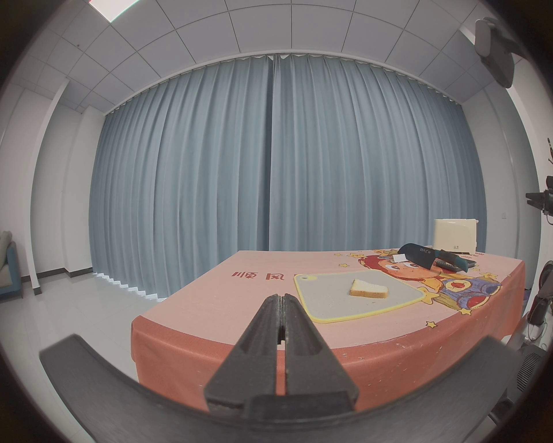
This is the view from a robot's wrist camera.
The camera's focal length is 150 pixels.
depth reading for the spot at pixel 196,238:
49.3 inches
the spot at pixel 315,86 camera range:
44.9 inches
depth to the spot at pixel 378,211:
45.2 inches
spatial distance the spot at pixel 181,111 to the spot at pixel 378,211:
88.7 inches
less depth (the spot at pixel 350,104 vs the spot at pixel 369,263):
the spot at pixel 369,263
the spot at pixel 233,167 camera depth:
47.3 inches
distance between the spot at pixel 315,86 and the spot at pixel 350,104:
15.3 inches
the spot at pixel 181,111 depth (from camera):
49.2 inches
